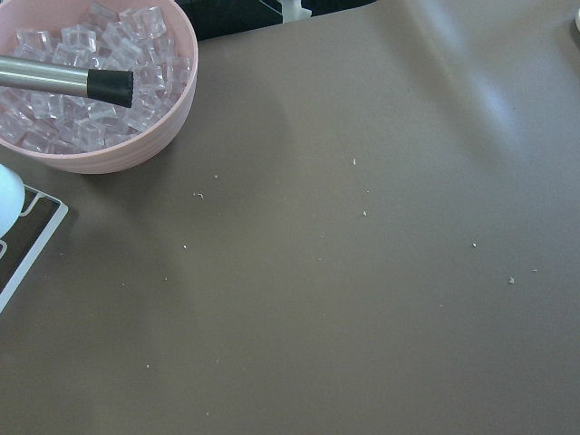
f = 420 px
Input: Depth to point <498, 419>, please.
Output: 36.8 centimeters.
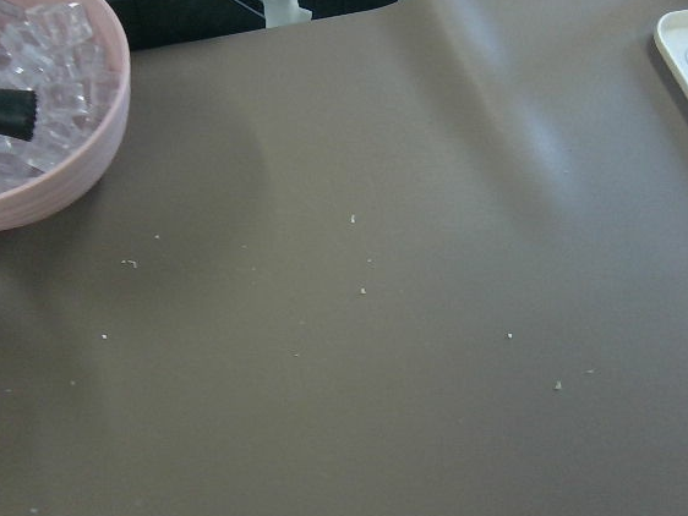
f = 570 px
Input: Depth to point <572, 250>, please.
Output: 45.4 centimeters.
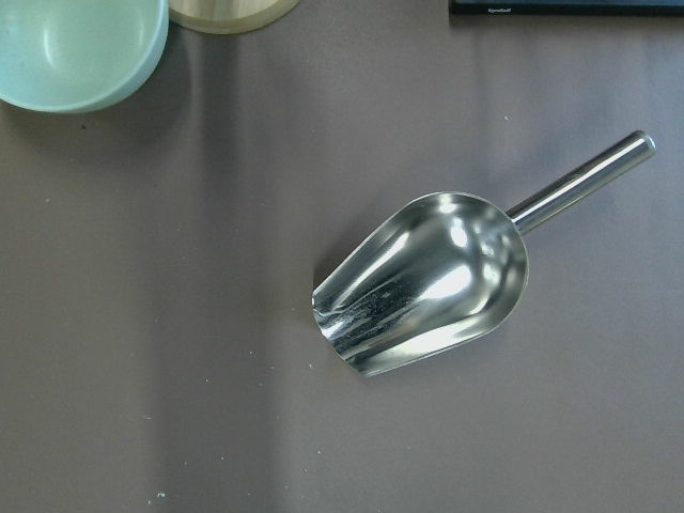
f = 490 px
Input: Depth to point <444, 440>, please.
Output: 35.8 centimeters.
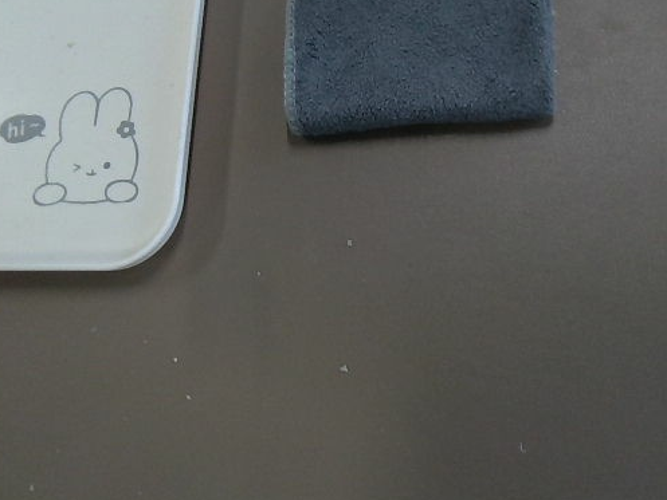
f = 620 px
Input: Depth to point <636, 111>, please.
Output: 26.2 centimeters.
